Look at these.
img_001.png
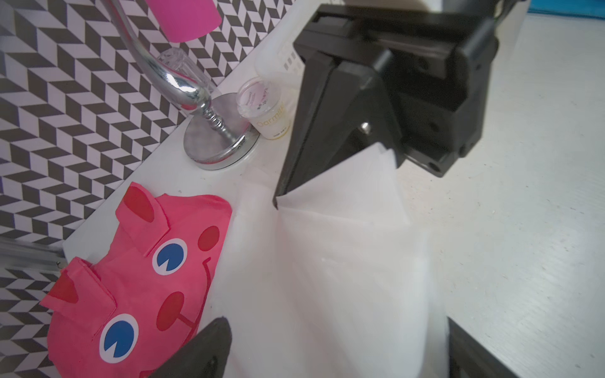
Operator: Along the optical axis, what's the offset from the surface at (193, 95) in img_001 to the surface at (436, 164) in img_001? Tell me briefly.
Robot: My estimate is -20.5 centimeters.
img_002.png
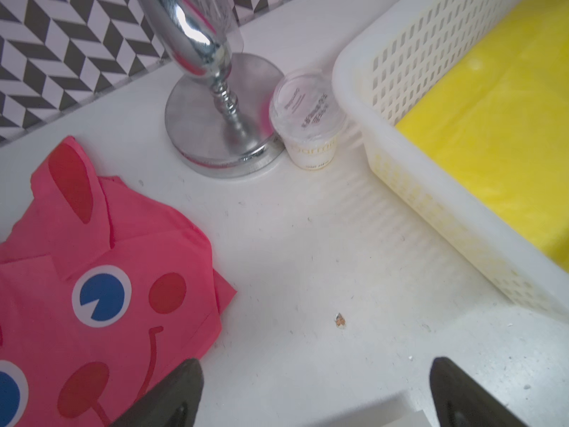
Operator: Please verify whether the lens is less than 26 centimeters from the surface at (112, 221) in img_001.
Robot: no
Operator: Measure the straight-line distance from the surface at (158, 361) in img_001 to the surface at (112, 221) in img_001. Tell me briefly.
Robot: approx 26.1 centimeters
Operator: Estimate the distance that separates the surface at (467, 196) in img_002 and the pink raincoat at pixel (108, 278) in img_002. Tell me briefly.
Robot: I'd say 30.1 centimeters.
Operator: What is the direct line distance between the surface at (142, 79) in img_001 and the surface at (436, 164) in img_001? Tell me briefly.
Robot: 50.8 centimeters
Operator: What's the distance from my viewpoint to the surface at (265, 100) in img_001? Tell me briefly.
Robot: Somewhere near 30.6 centimeters.
